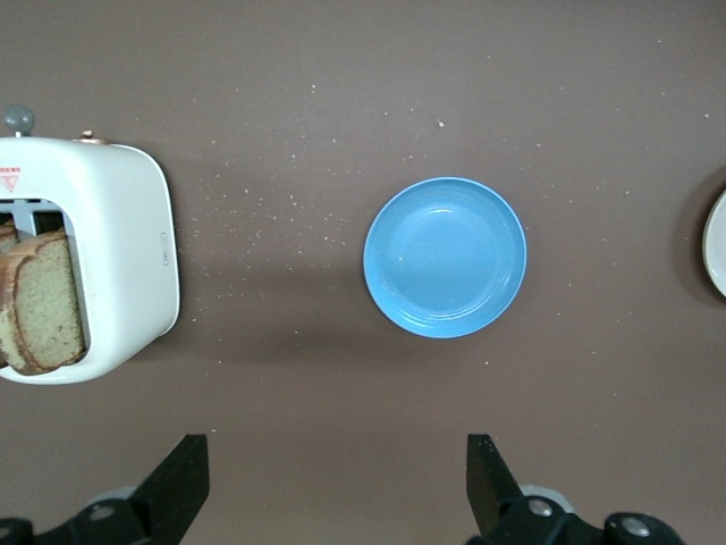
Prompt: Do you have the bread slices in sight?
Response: Yes.

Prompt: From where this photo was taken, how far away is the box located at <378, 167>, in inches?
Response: Not in the image.

